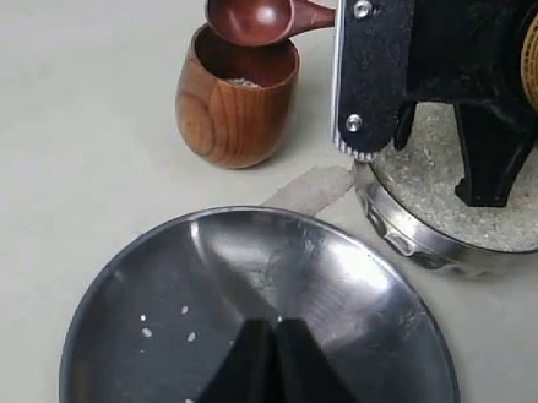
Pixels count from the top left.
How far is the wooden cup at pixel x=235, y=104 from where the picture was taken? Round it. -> 34cm
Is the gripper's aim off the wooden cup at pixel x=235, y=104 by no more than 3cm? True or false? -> true
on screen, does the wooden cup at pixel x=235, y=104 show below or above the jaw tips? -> above
